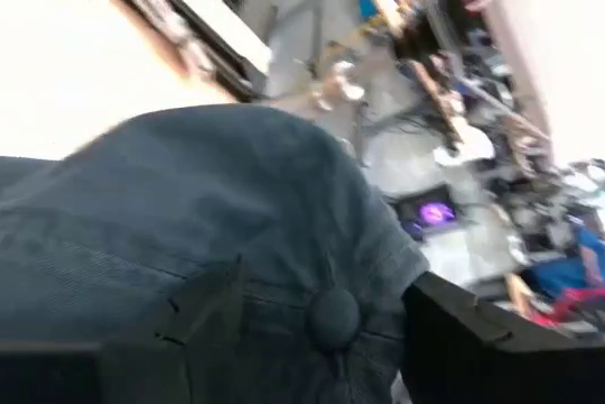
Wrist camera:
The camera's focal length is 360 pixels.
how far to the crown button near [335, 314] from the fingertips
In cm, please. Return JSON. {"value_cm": 2.6}
